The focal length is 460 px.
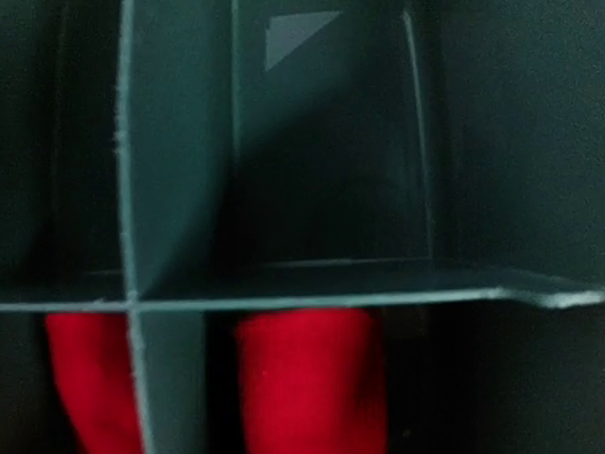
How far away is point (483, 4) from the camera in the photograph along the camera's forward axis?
0.075 m

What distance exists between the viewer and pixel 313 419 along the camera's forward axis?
69mm

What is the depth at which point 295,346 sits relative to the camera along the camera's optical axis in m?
0.073

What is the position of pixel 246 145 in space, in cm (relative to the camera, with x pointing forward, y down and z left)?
(12.0, -2.2, 1.5)

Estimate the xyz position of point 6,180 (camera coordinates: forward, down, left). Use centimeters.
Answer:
(10.4, -1.3, 7.8)

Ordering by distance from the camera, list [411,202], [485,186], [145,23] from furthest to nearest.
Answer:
[411,202], [485,186], [145,23]

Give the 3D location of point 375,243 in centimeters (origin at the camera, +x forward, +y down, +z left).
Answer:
(11.7, 0.4, -1.9)

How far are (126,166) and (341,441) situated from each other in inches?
2.13

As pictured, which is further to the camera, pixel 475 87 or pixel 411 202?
pixel 411 202

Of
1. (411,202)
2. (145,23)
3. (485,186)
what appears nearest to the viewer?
(145,23)

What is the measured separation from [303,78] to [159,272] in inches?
2.90

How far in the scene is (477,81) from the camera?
0.084 metres

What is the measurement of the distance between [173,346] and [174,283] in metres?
0.011

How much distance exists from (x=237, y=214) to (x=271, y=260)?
1.5 centimetres

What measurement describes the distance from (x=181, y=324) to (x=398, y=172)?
2.80 inches

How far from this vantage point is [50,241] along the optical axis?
0.123 meters

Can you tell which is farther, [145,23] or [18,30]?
[18,30]

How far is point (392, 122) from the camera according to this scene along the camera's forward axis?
11.7cm

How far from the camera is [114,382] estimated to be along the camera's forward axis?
85 millimetres

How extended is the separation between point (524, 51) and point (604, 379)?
1.91 inches

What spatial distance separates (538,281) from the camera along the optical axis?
54 millimetres

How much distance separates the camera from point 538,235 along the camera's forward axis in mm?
63
